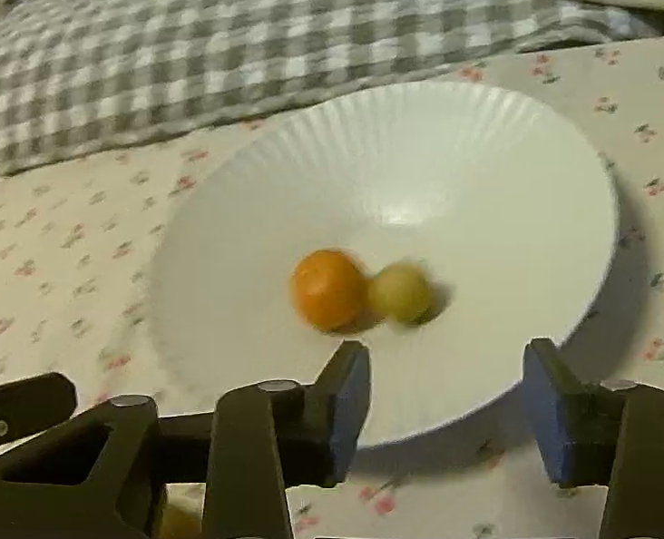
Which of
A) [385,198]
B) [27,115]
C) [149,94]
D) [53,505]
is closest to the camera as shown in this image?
[53,505]

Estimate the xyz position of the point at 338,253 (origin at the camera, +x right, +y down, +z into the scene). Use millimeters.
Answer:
(3, -7, 301)

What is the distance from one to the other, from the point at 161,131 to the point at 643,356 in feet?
1.17

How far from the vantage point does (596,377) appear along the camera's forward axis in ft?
0.81

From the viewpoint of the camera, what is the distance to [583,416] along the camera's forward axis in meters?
0.09

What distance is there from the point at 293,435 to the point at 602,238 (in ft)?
0.61

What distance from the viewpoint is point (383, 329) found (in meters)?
0.30

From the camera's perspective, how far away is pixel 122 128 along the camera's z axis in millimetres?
481

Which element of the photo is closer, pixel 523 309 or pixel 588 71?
pixel 523 309

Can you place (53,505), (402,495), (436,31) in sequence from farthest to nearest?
(436,31)
(402,495)
(53,505)

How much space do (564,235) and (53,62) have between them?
1.469ft

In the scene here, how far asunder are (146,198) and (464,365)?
26.5 centimetres

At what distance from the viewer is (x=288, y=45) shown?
0.44 m

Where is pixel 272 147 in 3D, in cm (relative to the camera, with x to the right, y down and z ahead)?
(-3.3, -6.5, 36.4)

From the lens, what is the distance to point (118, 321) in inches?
14.34

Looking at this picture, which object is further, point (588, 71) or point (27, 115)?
point (27, 115)

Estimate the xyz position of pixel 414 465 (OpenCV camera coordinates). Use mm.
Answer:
(29, 75, 251)

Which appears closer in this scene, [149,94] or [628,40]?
[628,40]

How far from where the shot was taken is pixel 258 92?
442 mm

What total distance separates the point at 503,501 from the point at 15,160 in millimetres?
470

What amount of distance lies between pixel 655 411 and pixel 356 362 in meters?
0.06

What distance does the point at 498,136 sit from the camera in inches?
12.45

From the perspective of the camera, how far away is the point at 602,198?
0.841ft
